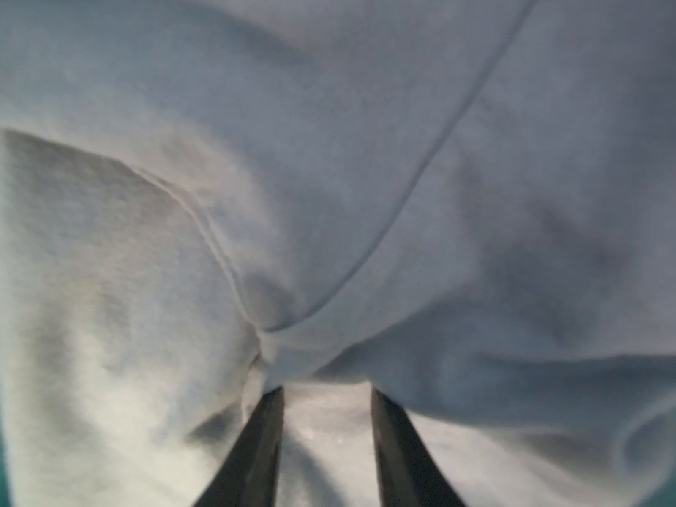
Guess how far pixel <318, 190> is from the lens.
It's 7.1 centimeters away.
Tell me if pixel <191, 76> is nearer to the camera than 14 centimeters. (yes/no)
yes
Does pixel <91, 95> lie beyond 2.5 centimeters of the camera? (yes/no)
yes
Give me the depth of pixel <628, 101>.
It's about 6.5 centimeters away.
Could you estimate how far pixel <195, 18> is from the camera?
Pixel <195, 18> sits about 5.7 centimeters away.
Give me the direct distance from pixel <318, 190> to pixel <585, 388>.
approx 9.6 centimeters
